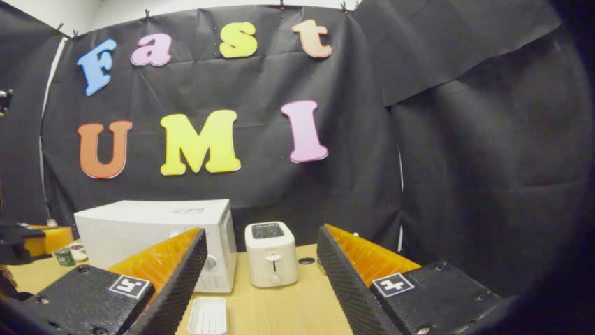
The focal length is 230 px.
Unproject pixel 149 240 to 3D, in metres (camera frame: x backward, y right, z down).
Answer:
(-0.425, -0.340, 0.213)

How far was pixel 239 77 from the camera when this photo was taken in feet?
3.081

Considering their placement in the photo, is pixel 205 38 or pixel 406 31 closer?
pixel 406 31

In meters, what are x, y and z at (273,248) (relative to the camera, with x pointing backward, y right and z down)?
(-0.511, -0.050, 0.224)

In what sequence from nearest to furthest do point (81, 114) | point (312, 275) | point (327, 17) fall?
1. point (312, 275)
2. point (81, 114)
3. point (327, 17)

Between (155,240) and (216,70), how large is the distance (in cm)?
88.8

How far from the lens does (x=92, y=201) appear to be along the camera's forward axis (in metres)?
0.700

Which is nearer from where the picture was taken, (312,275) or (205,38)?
(312,275)

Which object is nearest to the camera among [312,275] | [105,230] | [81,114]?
[105,230]

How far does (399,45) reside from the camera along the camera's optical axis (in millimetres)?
804

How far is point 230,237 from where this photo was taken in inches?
23.76

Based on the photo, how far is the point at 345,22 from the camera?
1025 mm

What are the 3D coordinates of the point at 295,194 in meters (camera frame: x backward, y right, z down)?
(-0.929, -0.005, 0.126)

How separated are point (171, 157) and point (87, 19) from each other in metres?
1.561

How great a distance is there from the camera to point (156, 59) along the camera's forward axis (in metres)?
0.853

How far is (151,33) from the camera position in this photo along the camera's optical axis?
0.841 meters

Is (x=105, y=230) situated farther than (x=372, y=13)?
No

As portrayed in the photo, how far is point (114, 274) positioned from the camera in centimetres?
6.3

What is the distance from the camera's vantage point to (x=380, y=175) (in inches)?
38.31

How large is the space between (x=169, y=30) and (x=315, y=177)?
1.192m

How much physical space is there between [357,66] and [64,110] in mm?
1524

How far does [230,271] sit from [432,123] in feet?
2.933

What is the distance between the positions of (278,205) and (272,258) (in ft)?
1.377
